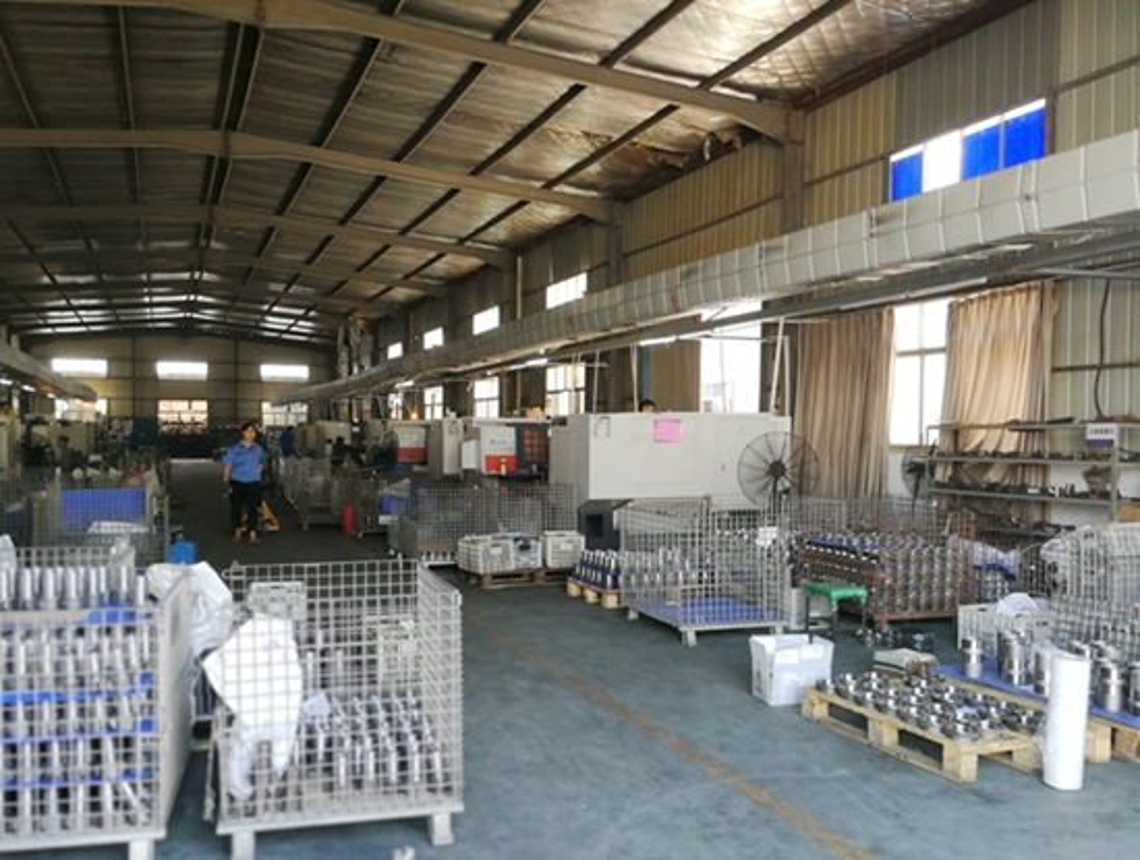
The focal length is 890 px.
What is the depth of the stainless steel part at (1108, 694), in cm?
402.0
